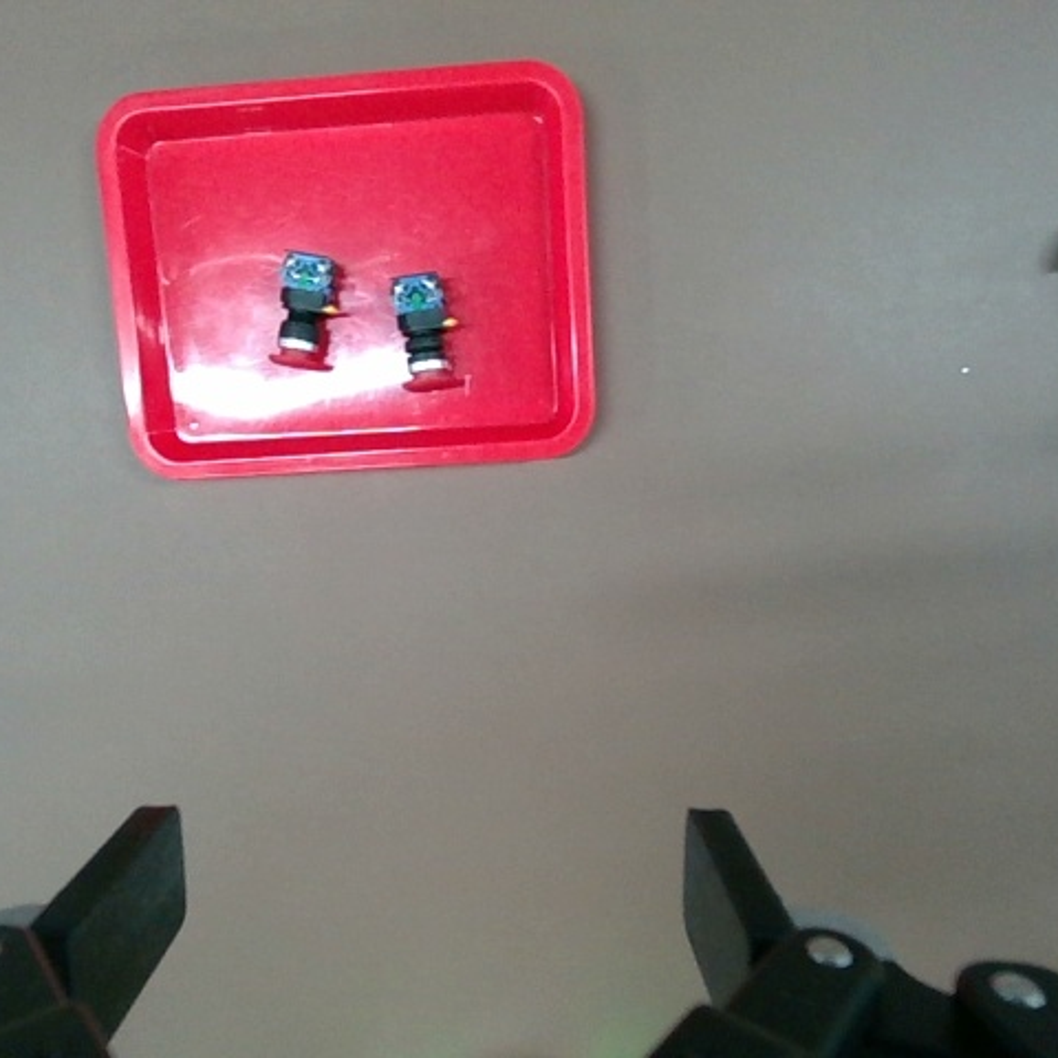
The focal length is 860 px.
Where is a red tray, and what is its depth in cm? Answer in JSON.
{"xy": [446, 170], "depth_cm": 60.2}
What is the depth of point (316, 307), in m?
0.595
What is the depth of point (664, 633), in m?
0.649
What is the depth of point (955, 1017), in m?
0.099
